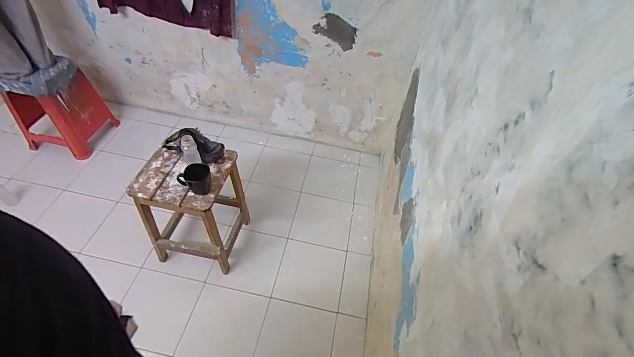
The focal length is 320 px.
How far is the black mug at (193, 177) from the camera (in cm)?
108.9
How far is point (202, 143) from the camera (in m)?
1.137
